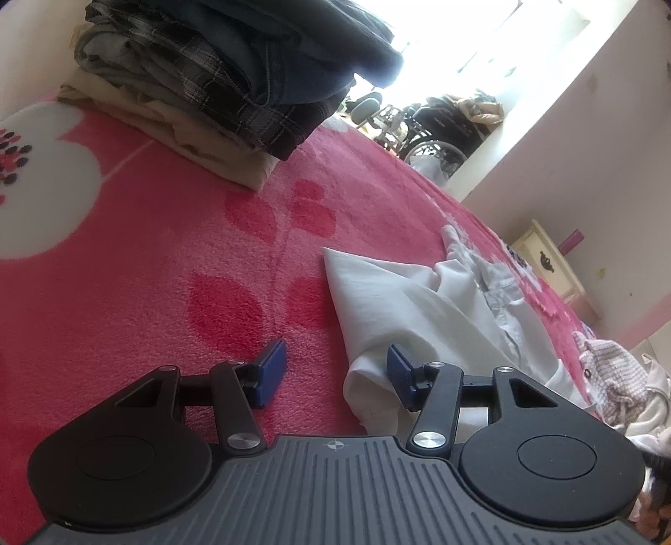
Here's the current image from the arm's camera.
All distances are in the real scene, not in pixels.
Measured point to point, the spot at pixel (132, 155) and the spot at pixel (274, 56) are 0.122 m apart.
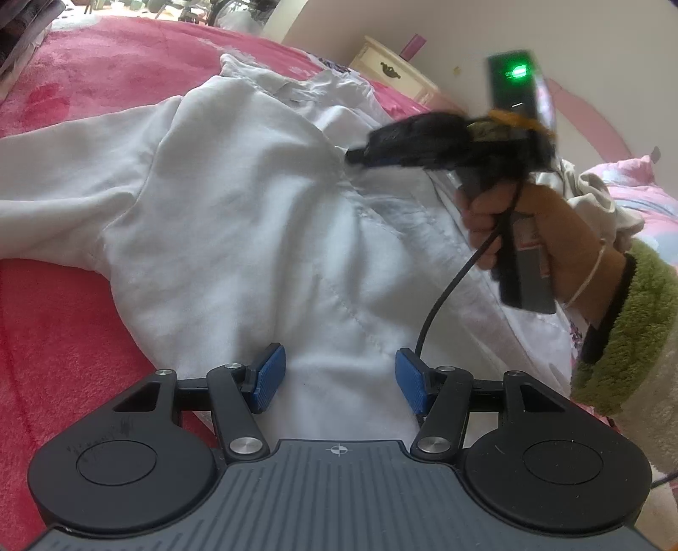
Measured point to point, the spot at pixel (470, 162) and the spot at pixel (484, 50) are 1.682 m apart.
